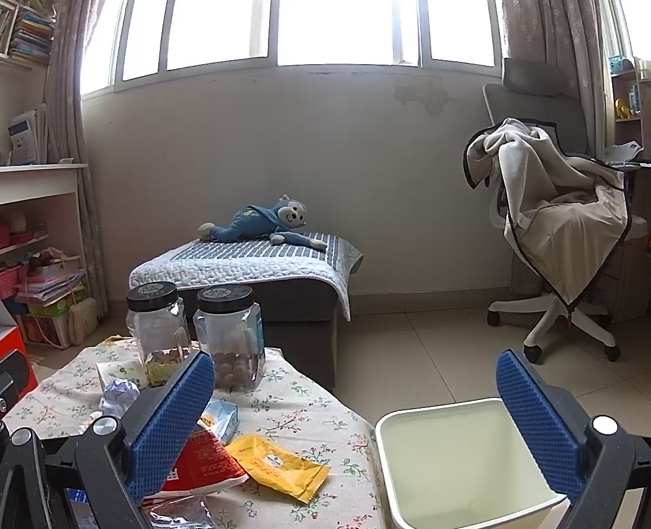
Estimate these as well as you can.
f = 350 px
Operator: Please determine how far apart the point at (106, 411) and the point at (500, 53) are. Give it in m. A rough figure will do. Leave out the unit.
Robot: 1.8
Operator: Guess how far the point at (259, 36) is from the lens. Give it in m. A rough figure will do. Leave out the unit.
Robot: 1.3
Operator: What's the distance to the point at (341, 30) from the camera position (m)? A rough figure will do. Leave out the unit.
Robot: 1.3
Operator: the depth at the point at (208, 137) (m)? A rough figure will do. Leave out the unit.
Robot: 1.3
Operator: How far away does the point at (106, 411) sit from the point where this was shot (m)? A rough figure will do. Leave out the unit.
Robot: 0.4
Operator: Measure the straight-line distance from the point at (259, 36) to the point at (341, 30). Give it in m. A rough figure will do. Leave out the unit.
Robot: 0.4
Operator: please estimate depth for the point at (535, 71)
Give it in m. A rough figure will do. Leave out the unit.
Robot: 1.1
